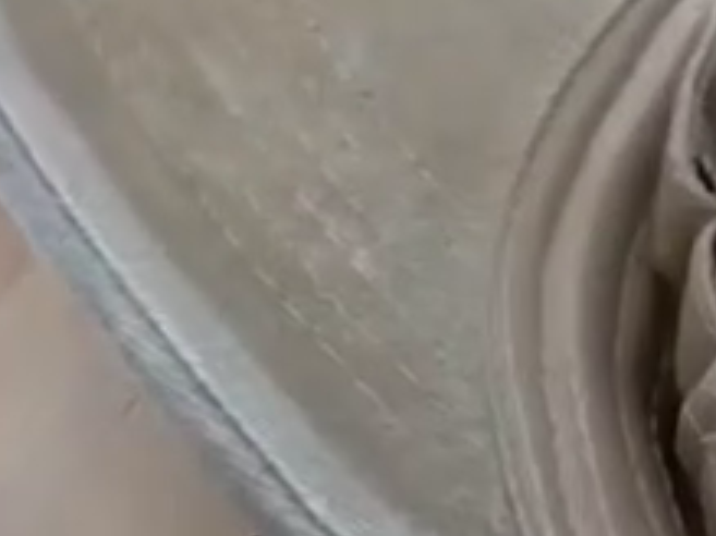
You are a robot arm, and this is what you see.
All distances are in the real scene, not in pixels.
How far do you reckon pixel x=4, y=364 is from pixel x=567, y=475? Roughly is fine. Roughly 3 inches
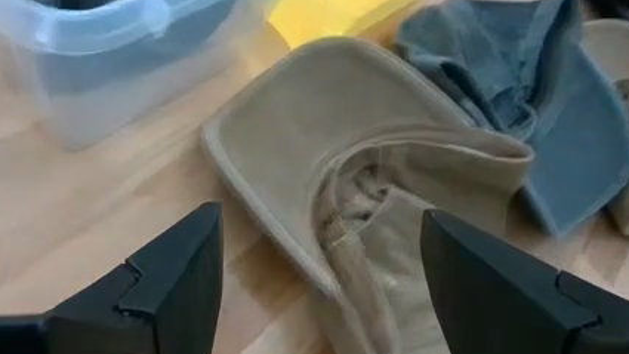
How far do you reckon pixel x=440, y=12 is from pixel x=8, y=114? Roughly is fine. Roughly 14 inches
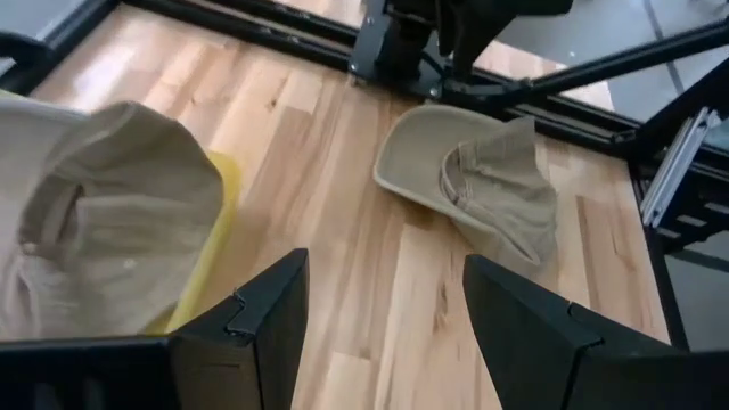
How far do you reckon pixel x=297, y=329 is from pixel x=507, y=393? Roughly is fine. Roughly 2 inches
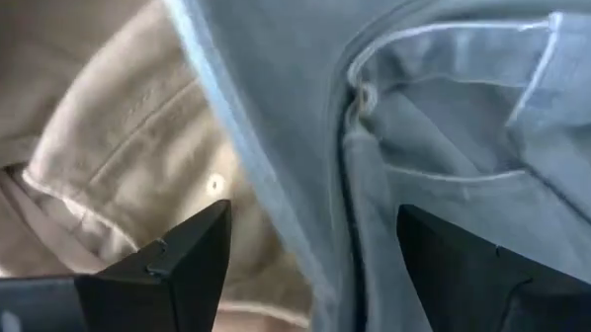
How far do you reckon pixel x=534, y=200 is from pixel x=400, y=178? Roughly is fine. Roughly 2 inches
